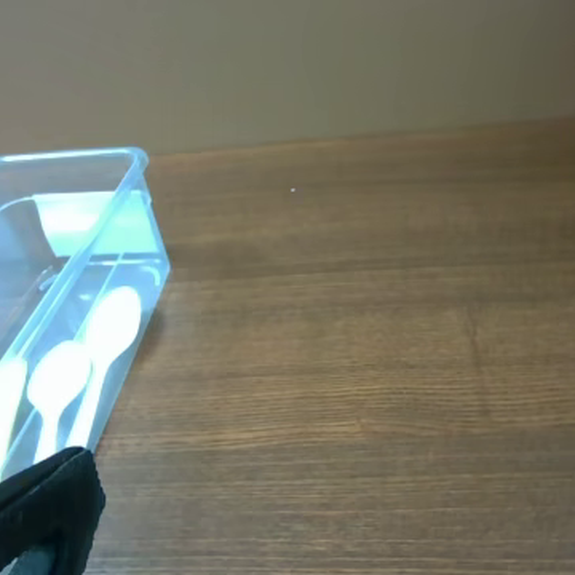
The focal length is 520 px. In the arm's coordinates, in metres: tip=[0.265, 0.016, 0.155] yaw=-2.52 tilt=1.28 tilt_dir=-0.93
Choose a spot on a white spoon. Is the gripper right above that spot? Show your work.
White spoon: at (115, 320)
Spot straight below the gripper: below the image
Gap right in the image ≈ -0.172 m
Gap up in the image ≈ 0.204 m
Image right, in the arm's axes = (cos(yaw), sin(yaw)) = (cos(-2.52), sin(-2.52)) = (-0.813, -0.582)
Image up, in the arm's axes = (-sin(yaw), cos(yaw)) = (0.582, -0.813)
Move = gap right · image right + gap up · image up = -0.172 · (-0.813, -0.582) + 0.204 · (0.582, -0.813) = (0.259, -0.066) m
Target = tip + move = (0.265, 0.016) + (0.259, -0.066) = (0.524, -0.050) m
Distance to move = √(0.259² + (-0.066)²) = 0.267 m
Lined up (within 0.02 m)? 0.267 ≥ 0.02, so no
